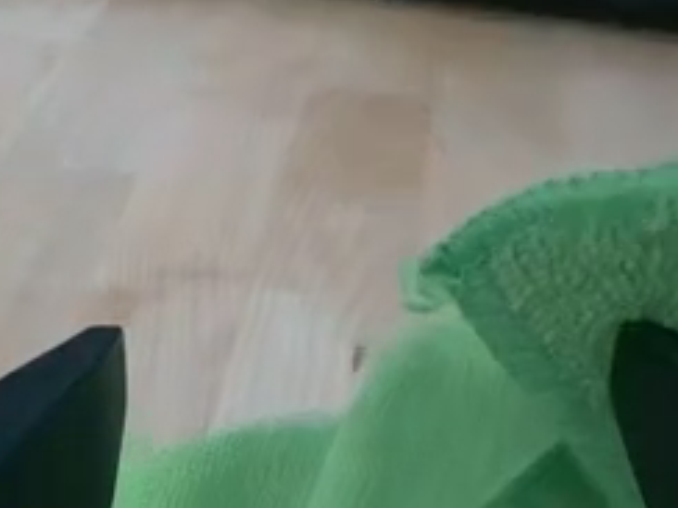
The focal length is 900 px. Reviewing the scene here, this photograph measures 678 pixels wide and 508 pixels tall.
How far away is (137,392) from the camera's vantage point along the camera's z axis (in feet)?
0.79

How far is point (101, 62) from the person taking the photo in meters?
0.34

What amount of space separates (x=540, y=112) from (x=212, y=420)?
0.18m

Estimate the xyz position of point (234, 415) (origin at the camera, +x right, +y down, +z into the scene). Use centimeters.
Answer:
(-2.8, 4.2, 23.8)

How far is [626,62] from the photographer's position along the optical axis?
1.199ft

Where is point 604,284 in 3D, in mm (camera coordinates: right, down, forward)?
(32, 4, 111)

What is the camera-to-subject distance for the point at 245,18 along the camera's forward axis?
0.37 m

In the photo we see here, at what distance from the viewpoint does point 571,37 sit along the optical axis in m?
0.37

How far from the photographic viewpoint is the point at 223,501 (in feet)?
0.67

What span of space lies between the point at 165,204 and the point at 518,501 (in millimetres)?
147

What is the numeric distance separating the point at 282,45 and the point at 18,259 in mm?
144

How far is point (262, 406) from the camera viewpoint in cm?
24.1

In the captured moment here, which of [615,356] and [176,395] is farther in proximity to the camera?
[176,395]

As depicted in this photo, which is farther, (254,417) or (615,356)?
(254,417)

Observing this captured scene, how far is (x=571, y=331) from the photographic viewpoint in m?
0.12

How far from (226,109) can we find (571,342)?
22.9 centimetres

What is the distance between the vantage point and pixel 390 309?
0.877 feet

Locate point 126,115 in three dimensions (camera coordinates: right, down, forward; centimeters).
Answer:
(-7.7, -5.0, 32.1)

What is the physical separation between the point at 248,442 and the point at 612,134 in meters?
0.19

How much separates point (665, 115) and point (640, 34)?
0.06m

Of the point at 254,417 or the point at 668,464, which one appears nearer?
the point at 668,464
